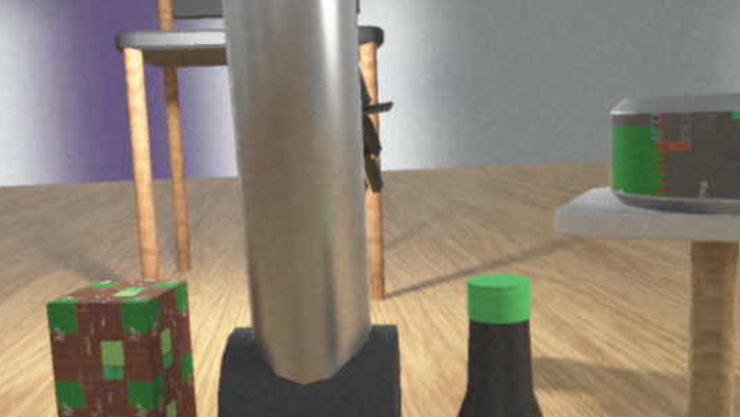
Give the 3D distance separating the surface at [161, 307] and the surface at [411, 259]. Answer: 1250 mm
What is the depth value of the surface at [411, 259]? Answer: 1764 mm
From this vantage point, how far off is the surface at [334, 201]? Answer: 448 mm
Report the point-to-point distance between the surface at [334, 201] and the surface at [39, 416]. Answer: 592 mm
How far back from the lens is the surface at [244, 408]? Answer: 464 mm
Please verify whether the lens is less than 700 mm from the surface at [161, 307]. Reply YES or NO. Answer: YES
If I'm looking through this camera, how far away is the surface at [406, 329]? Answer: 1173 mm
